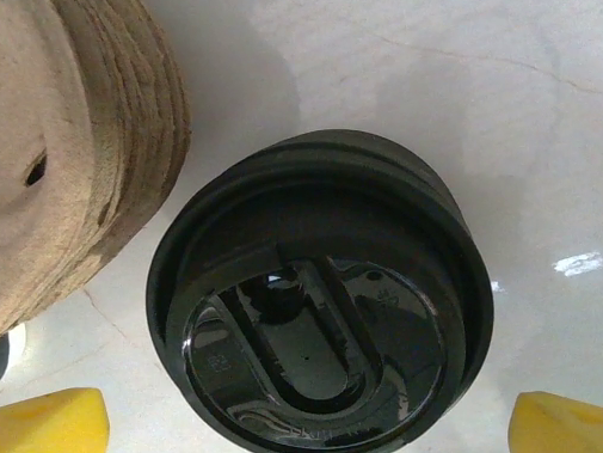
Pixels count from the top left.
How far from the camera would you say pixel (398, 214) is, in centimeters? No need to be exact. It's roughly 11 centimeters from the lens.
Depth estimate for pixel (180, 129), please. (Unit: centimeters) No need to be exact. I'd say 14 centimeters.
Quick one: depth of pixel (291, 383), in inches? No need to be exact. The depth is 4 inches.
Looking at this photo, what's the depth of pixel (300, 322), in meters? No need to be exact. 0.10 meters.
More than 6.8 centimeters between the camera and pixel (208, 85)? yes
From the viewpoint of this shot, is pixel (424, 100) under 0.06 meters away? no
